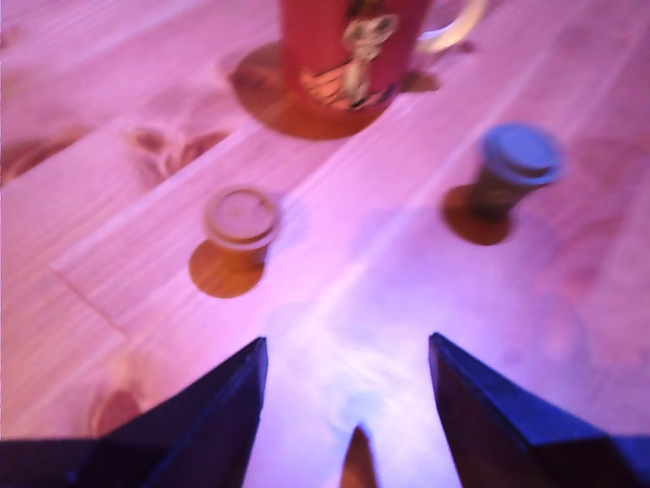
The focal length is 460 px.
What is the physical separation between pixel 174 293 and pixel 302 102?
131 mm

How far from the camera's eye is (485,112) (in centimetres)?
27.3

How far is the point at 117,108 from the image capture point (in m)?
0.237

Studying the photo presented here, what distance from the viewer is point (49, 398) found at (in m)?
0.160

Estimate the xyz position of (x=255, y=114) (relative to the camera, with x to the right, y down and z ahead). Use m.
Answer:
(-0.039, -0.072, 0.247)

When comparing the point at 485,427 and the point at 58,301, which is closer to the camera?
the point at 485,427

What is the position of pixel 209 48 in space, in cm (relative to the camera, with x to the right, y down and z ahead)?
(-7.0, -11.7, 27.1)

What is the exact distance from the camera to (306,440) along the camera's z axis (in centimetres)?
16.4

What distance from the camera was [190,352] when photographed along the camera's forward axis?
0.175m

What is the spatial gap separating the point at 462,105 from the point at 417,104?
28 millimetres

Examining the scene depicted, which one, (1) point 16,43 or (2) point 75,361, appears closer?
(2) point 75,361

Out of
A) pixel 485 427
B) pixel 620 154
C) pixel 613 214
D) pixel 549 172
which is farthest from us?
pixel 620 154

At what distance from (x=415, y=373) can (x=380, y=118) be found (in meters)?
0.145

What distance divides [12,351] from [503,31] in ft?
1.116

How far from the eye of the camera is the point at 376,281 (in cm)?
20.2

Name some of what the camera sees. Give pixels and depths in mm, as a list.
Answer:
- dark grey-green capsule [513, 168]: 195 mm
- brown capsule [241, 220]: 176 mm

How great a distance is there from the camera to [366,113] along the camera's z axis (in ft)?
0.840

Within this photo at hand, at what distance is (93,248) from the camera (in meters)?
0.193
